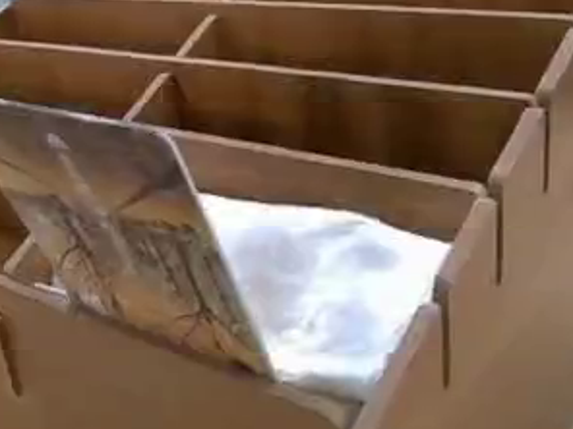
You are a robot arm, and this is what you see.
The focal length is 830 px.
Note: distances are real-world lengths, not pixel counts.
Prompt: What is the Euclidean distance between pixel (x=552, y=290) and pixel (x=490, y=360)?
Response: 0.031 m

Prompt: Would you say pixel (x=442, y=404) sits under 0.2 m away from the camera? Answer yes or no.
Response: yes

Prompt: What's the spatial distance between pixel (x=442, y=404) and pixel (x=422, y=420)?
Response: 0.008 m

Prompt: What's the depth of pixel (x=66, y=283) in this frame?
Response: 0.169 m

Prompt: Pixel (x=564, y=227) or pixel (x=422, y=420): which one is nearer the camera?
Response: pixel (x=422, y=420)

